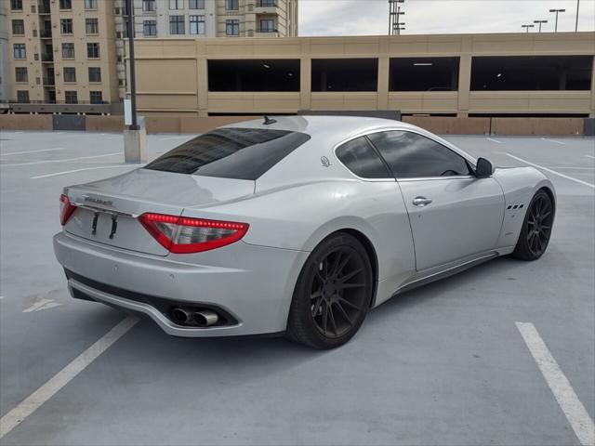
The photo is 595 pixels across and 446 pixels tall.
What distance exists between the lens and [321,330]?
3.71 meters

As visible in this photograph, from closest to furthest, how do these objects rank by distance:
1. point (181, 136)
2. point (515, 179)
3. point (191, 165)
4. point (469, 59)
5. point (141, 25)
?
point (191, 165) → point (515, 179) → point (181, 136) → point (469, 59) → point (141, 25)

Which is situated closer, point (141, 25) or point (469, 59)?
point (469, 59)

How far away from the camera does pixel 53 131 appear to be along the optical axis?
112 ft

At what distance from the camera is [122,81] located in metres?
79.5

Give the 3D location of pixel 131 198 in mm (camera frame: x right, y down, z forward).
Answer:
(-993, -147, 3492)

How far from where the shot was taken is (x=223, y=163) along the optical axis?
3.97 metres

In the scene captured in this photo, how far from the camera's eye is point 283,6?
253ft

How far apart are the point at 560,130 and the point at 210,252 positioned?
3337 centimetres

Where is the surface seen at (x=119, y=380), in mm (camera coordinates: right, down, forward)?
(-1048, 928, 3438)

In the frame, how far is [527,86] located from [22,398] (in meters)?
66.6

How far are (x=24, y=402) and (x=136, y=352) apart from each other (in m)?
0.76

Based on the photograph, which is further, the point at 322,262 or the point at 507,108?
the point at 507,108

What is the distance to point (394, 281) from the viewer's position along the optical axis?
424 centimetres

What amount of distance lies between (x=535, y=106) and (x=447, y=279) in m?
45.2

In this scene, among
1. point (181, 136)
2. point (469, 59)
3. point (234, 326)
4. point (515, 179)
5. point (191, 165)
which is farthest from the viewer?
point (469, 59)

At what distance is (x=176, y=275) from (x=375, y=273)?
1482mm

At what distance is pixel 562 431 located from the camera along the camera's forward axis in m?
2.92

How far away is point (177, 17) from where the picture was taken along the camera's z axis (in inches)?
2965

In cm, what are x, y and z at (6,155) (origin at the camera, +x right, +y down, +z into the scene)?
(-882, -204, 1767)

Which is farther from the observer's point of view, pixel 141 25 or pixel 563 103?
pixel 141 25

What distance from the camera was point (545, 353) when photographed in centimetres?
381

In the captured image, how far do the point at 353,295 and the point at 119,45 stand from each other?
82.5m
